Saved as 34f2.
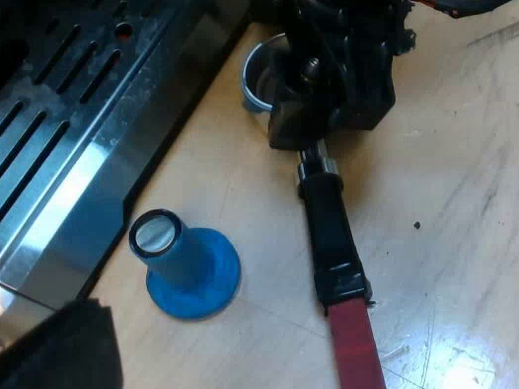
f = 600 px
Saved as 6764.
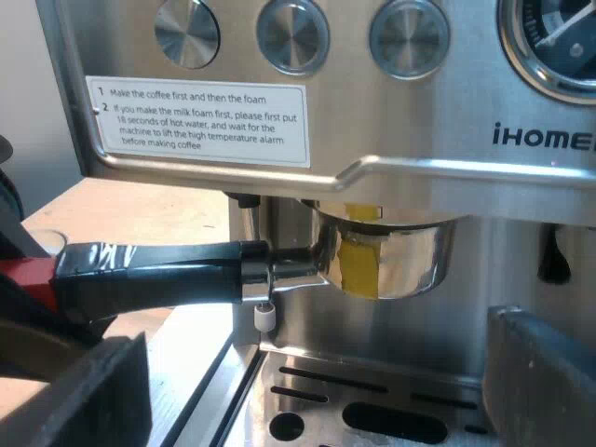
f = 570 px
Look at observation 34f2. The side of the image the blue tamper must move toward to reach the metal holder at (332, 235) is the right.
